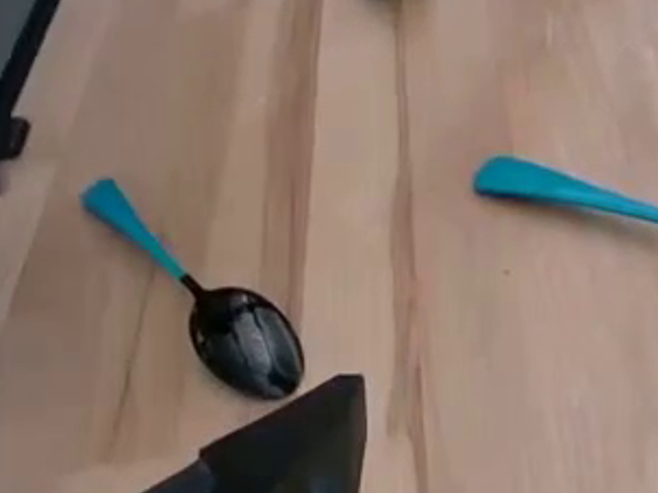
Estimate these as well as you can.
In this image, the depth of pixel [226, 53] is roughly four hundred seventeen millimetres.
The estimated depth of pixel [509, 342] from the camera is two hundred forty-nine millimetres.
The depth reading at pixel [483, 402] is two hundred thirty-nine millimetres.
